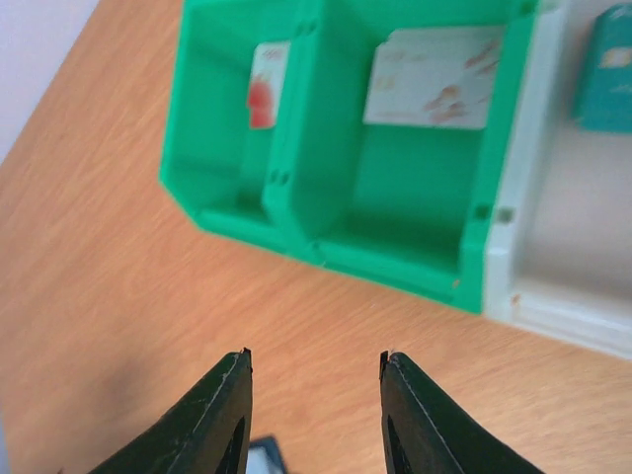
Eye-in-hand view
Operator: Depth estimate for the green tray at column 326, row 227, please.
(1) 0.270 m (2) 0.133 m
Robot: 1
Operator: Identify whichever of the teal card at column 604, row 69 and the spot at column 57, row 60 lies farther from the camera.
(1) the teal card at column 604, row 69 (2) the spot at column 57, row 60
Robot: 2
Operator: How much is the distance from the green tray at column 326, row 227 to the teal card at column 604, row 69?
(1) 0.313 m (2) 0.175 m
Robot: 2
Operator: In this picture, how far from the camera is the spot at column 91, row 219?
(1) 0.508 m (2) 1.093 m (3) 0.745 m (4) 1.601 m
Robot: 1
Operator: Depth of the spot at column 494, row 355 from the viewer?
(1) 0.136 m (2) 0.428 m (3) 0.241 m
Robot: 3
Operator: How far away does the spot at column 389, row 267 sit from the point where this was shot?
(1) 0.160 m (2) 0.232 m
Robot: 2
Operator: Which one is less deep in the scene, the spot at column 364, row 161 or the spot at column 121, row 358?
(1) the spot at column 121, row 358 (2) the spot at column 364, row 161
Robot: 2
